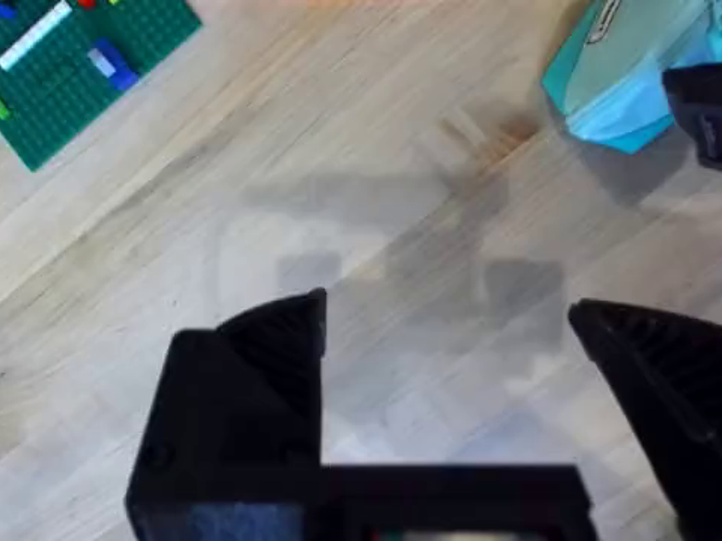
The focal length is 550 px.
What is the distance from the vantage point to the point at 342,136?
1.222 feet

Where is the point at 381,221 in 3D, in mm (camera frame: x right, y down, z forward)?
(13, -33, 374)

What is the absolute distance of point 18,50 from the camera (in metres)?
0.371

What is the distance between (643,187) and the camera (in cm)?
36.9

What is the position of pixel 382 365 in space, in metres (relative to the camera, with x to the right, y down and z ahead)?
(0.015, 0.066, 0.378)

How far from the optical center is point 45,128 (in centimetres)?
37.6

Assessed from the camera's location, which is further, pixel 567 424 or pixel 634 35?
pixel 567 424

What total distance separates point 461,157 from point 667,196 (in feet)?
0.440

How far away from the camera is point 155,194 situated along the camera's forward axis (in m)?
0.378

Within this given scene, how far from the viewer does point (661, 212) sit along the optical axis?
0.369 metres

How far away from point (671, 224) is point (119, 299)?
377 mm

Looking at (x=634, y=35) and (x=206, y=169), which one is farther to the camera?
(x=206, y=169)

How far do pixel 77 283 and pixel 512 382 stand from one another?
1.027ft

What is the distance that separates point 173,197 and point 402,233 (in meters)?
0.161

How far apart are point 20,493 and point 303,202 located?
0.302 m

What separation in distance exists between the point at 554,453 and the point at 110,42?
41.3 cm

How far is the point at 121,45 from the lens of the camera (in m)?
0.371

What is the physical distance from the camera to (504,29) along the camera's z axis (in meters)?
0.366

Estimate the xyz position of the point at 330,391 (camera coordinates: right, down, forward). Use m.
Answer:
(-0.022, 0.084, 0.380)

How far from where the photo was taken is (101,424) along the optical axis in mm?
387
